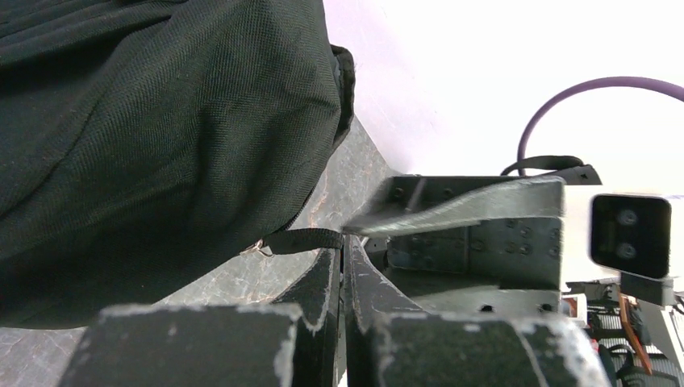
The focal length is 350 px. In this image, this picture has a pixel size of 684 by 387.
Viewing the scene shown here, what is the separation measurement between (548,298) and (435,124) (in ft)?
2.17

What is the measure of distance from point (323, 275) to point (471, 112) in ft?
2.45

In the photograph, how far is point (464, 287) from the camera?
18.9cm

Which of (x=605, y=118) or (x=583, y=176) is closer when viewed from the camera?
(x=583, y=176)

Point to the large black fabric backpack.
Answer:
(162, 146)

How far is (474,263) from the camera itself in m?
0.21

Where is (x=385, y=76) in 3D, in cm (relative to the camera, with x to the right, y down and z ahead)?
(8.5, -26.8, 79.2)

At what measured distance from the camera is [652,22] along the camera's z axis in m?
0.55

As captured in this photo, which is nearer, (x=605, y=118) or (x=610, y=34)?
(x=610, y=34)

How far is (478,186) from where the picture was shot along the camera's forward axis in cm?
20.2

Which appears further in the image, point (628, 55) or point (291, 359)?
point (628, 55)

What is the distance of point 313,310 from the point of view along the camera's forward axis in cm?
7.0

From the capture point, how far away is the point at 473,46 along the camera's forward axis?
0.68 m

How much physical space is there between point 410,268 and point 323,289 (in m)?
0.15

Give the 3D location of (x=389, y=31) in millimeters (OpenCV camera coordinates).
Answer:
(89, -344, 734)

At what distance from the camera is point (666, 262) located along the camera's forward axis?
0.17 m

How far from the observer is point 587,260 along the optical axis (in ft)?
0.69

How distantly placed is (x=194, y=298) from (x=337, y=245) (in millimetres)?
410
